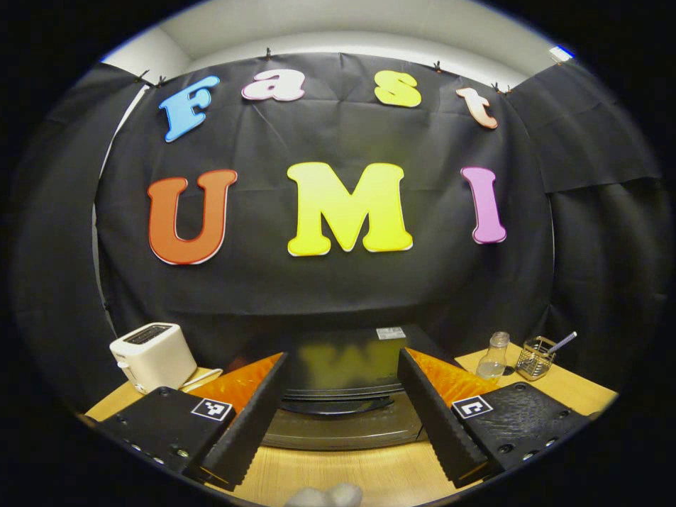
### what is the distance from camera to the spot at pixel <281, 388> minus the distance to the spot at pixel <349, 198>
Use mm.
around -511 mm

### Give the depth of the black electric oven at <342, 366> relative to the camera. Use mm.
around 274 mm

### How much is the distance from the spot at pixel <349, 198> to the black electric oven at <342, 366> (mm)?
around 499 mm

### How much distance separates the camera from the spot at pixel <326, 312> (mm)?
around 585 mm

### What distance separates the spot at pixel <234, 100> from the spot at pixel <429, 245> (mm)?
around 904 mm

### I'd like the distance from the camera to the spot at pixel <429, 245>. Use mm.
around 631 mm

